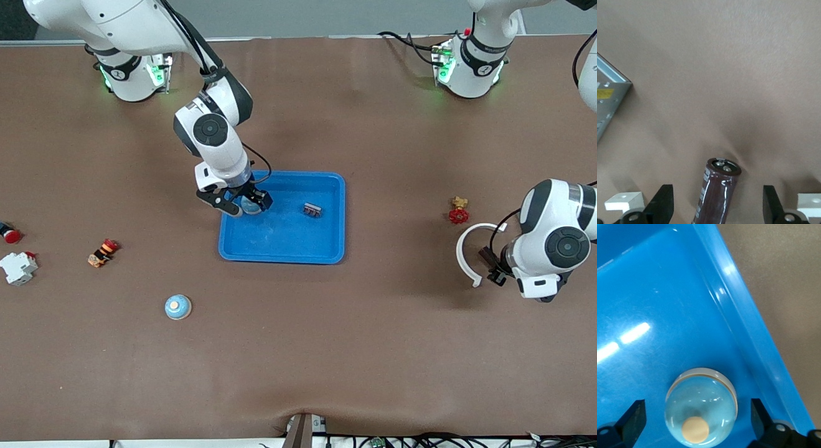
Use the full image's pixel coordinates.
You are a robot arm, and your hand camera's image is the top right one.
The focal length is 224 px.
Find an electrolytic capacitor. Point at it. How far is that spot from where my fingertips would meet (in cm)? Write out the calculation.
Where the fingertips would meet: pixel (717, 202), depth ≈ 16.4 cm
Electrolytic capacitor: pixel (715, 198), depth ≈ 16.6 cm
Forward = object depth - fingertip depth = 16.6 - 16.4 = 0.2 cm
Right of the fingertips ≈ -0.2 cm
Down from the fingertips ≈ -0.2 cm
Straight-line distance = √(forward² + right² + down²) = √(0.2² + (-0.2)² + (-0.2)²) = 0.3 cm
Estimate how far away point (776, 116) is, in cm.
17.7
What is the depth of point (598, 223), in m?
0.105
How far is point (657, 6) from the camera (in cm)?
18.9
